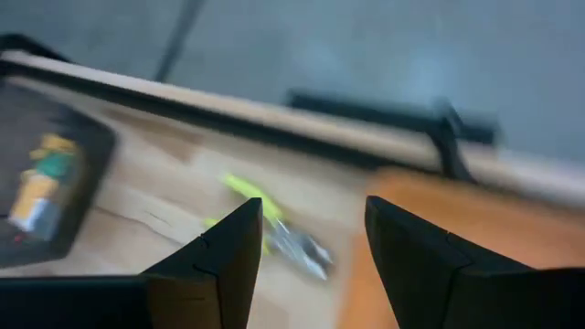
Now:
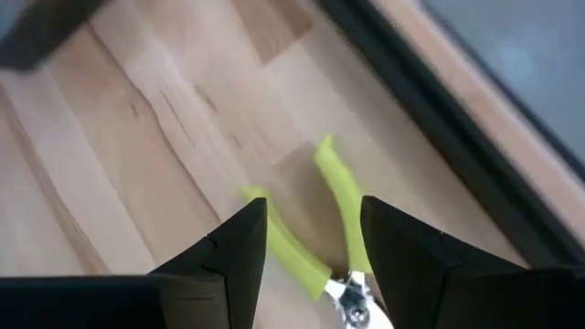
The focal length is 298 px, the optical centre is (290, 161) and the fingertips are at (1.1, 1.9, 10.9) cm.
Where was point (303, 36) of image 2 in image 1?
[201, 143]
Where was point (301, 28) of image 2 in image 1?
[198, 140]
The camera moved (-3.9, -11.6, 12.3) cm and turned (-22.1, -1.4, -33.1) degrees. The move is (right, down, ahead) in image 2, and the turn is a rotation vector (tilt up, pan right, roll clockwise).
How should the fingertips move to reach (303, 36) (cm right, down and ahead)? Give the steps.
Same point in image 1: (201, 143)
Lens distortion: small
Without the rotation = (201, 143) rotated by (22.1, 1.4, 33.1) degrees = (260, -27)
Shift in y = -27 − 36 = -63 px
Pixels from centre = -27 − 161 = -188 px
Depth = (focal length × move down − pixels from centre × move ahead) ÷ shift = (298 × (-11.6) − (-188) × 12.3) ÷ (-63) = (-3456.8 − (-2312.4)) ÷ (-63) = -1144.4 ÷ (-63) = 18.2 cm
Right of the camera = (x − centre x) × depth ÷ focal length = (303 − 290) × 18.2 ÷ 298 = 0.8 cm
Down from the camera = (y − centre y) × depth ÷ focal length = (36 − 161) × 18.2 ÷ 298 = -7.6 cm
Offset = (right, down, depth) − fingertips = (0.8, -7.6, 18.2) − (1.1, 1.9, 10.9) = (-0.3, -9.5, 7.3) cm
Between the fingers? no
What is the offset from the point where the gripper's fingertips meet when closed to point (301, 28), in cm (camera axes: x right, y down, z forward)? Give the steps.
Same point in image 1: (198, 140)
Lens distortion: small
Without the rotation = (198, 140) rotated by (22.1, 1.4, 33.1) degrees = (259, -32)
Shift in y = -32 − 28 = -60 px
Pixels from centre = -32 − 161 = -193 px
Depth = (focal length × move down − pixels from centre × move ahead) ÷ shift = (298 × (-11.6) − (-193) × 12.3) ÷ (-60) = (-3456.8 − (-2373.9)) ÷ (-60) = -1082.9 ÷ (-60) = 18.0 cm
Right of the camera = (x − centre x) × depth ÷ focal length = (301 − 290) × 18.0 ÷ 298 = 0.7 cm
Down from the camera = (y − centre y) × depth ÷ focal length = (28 − 161) × 18.0 ÷ 298 = -8.0 cm
Offset = (right, down, depth) − fingertips = (0.7, -8.0, 18.0) − (1.1, 1.9, 10.9) = (-0.4, -9.9, 7.1) cm
Between the fingers? no
